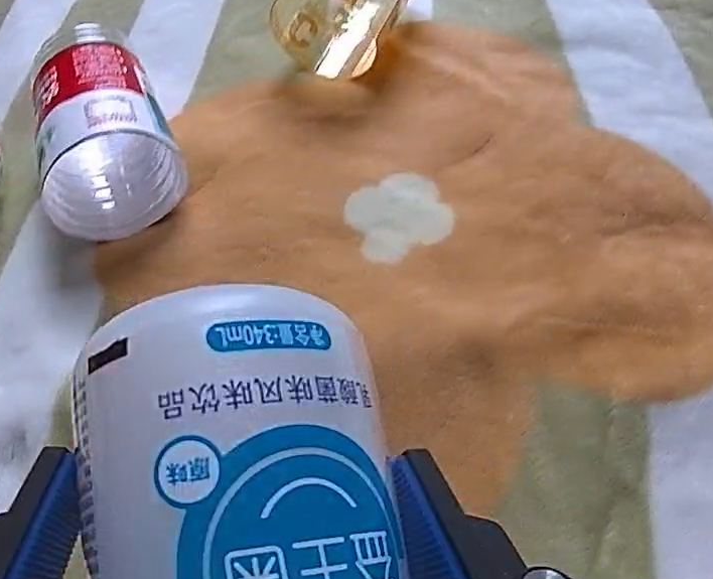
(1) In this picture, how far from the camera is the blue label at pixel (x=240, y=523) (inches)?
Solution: About 3.4 inches
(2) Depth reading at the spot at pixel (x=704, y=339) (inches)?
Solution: About 7.5 inches
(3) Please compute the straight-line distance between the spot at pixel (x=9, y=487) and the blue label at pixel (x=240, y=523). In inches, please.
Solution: About 5.9 inches
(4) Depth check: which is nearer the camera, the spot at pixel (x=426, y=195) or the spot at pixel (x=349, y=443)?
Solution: The spot at pixel (x=349, y=443)
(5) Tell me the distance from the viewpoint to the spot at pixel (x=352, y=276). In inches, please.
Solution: About 9.0 inches
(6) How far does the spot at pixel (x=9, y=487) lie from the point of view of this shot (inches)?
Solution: About 7.4 inches
